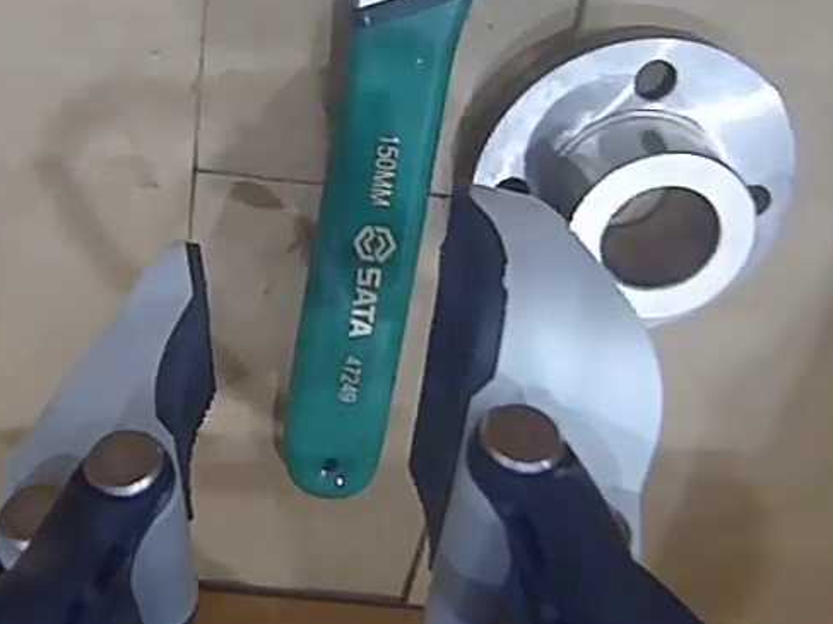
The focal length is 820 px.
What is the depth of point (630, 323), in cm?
9.9
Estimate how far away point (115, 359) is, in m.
0.102
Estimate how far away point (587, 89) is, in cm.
13.2
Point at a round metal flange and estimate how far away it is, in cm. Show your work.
Location: (662, 146)
Endpoints: (546, 69), (765, 249)
Size in pixels = sqrt((765 - 546)^2 + (249 - 69)^2) = 283 px
Actual size: about 4.8 cm
Distance = focal length * actual size / size in pixels = 820 * 4.8 / 283 = 13.9 cm
